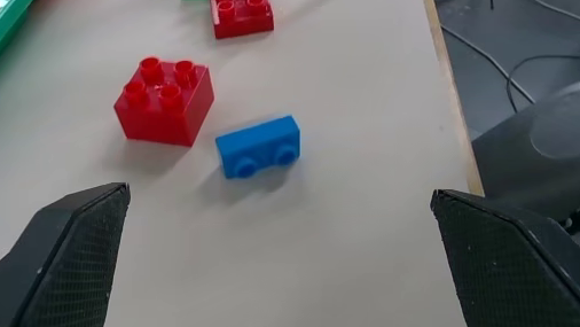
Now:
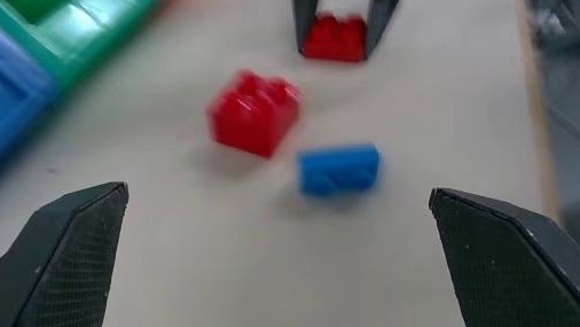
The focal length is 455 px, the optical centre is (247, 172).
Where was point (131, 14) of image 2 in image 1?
[14, 12]
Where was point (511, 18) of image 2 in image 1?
out of view
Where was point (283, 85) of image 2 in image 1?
[192, 68]
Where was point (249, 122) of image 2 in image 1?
[161, 112]
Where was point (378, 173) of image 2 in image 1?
[301, 146]
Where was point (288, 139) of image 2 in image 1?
[205, 123]
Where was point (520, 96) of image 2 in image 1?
[424, 44]
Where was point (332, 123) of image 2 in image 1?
[247, 99]
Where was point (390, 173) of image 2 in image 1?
[311, 143]
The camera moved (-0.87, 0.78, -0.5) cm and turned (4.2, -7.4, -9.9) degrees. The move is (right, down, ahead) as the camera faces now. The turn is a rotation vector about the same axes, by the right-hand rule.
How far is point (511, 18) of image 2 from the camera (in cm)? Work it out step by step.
Same point in image 1: out of view, so can't triangulate
Depth by eye ~ 26.2 cm
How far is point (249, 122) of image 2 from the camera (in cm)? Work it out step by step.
Same point in image 1: (161, 112)
Lens distortion: small
Corrected for the turn = (161, 112) rotated by (-4.2, 7.4, 9.9) degrees = (229, 138)
Disparity in x = 229 - 249 = -20 px
Pixels from centre = 229 - 247 = -18 px
Depth = (focal length * move right - pixels from centre * move ahead) / disparity = (455 * (-0.87) - (-18) * (-0.5)) / (-20) = (-395.85 - 9) / (-20) = -404.85 / (-20) = 20.2 cm
